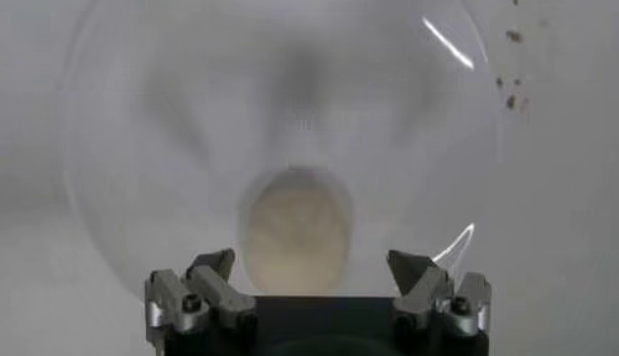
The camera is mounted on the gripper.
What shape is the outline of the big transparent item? Round, like a circle
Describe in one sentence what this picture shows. A dark gripper with two jaws is positioned by a pale cream, rounded object and a large see-through disc or dome on a light grey surface.
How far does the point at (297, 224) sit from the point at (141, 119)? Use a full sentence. A string stretched from the point at (141, 119) to the point at (297, 224) would measure 13.6 cm.
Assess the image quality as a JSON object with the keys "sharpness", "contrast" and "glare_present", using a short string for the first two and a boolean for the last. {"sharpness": "soft", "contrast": "low", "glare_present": true}
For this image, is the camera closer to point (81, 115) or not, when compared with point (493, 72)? yes
